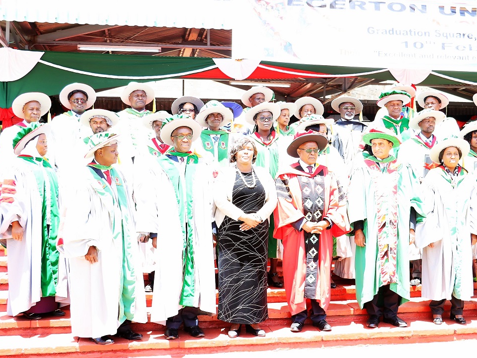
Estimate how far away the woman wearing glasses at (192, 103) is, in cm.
623.4
